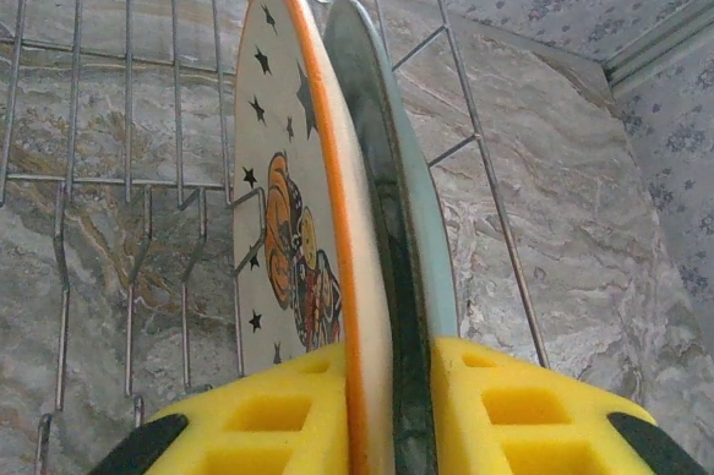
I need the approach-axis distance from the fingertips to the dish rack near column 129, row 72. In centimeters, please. 22
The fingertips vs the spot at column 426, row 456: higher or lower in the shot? higher
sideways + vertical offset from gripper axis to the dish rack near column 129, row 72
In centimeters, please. left by 16, up by 1
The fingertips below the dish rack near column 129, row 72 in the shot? yes
